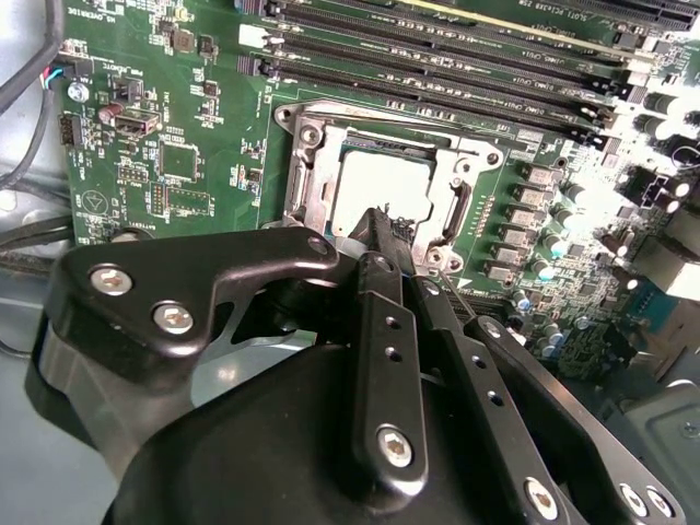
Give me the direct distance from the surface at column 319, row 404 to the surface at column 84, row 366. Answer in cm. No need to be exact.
4 centimeters.

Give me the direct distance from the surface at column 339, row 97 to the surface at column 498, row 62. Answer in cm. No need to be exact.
7 centimeters.

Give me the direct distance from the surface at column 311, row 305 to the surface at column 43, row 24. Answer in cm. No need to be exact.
18 centimeters.

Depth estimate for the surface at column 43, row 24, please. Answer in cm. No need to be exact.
18 centimeters.

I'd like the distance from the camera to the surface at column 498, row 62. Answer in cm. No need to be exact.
17 centimeters.

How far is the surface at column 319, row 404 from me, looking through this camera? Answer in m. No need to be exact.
0.08 meters.

